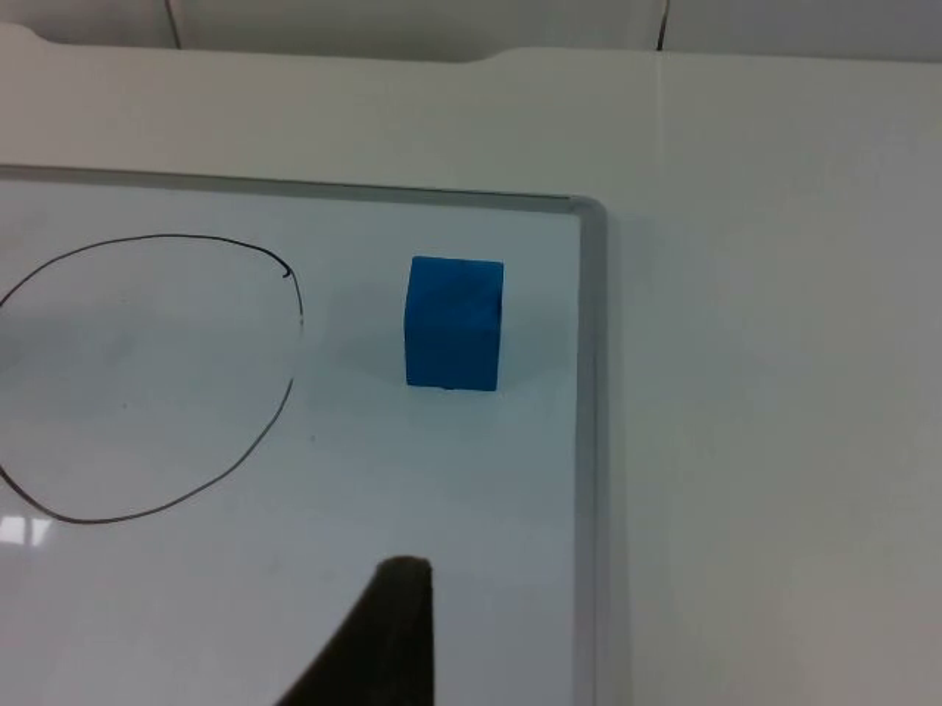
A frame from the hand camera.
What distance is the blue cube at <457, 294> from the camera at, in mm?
455 millimeters

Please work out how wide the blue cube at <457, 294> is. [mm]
47 millimeters

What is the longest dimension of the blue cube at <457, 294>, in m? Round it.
0.07 meters

